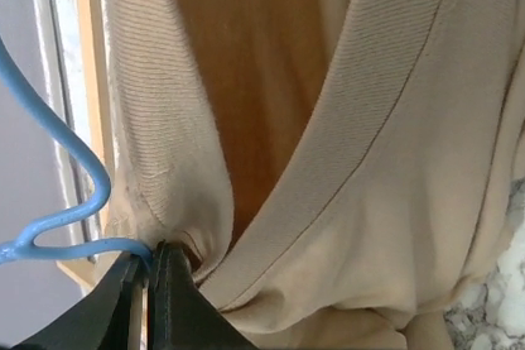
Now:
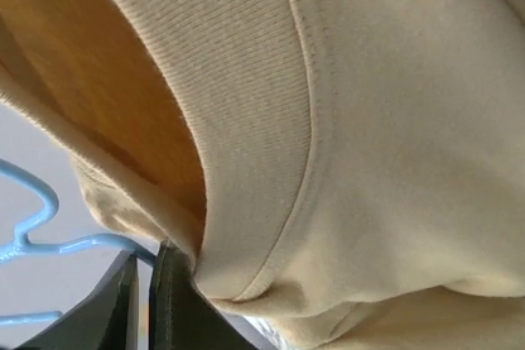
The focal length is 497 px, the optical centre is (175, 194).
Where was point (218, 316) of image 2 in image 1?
on the gripper
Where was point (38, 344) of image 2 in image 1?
on the gripper
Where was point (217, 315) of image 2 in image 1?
on the gripper
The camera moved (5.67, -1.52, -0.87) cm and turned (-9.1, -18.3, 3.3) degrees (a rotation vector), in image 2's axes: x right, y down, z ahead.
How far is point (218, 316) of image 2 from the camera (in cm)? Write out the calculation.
In image 1: it moves with the camera, so can't triangulate
Estimated depth ~ 9.1 cm
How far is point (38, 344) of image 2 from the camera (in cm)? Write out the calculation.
In image 1: it moves with the camera, so can't triangulate
Estimated depth ~ 7.7 cm
